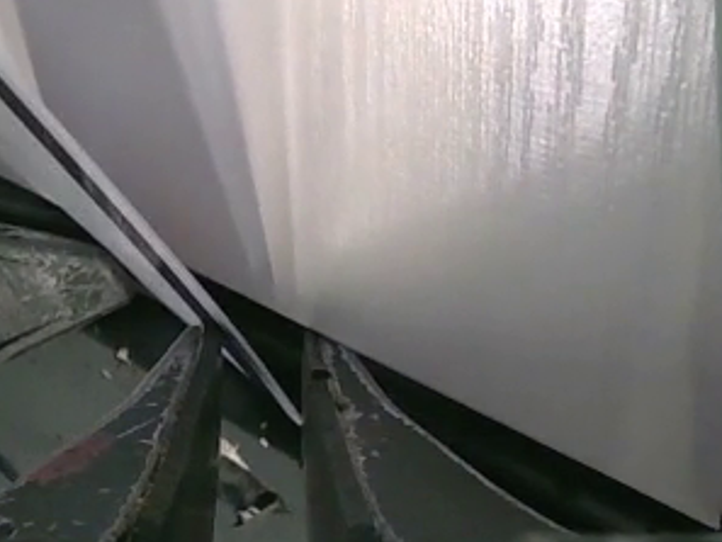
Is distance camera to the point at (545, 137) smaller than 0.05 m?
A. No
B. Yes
A
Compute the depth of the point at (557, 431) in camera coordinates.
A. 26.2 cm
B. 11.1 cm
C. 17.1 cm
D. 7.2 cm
B
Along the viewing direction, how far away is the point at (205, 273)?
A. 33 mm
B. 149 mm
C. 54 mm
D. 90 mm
B
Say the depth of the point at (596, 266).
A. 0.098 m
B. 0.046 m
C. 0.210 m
A
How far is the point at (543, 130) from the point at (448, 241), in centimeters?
2.0 cm.
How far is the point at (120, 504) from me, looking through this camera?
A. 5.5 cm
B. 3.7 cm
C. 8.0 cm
C
